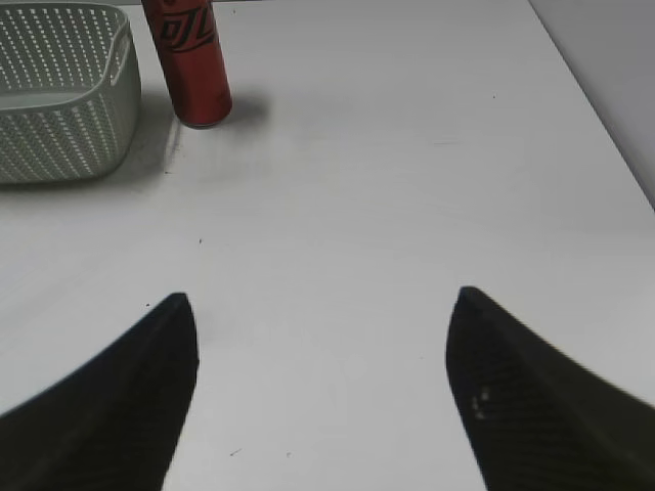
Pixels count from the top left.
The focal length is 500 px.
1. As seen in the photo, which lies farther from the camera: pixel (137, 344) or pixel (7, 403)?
Farther: pixel (7, 403)
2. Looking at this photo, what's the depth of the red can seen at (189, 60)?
469 millimeters.
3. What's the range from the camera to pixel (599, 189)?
Looks like 436 millimeters.
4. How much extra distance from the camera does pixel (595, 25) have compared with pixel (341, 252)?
Pixel (595, 25) is farther by 117 millimeters.
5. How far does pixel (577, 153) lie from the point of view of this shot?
The depth is 468 millimeters.
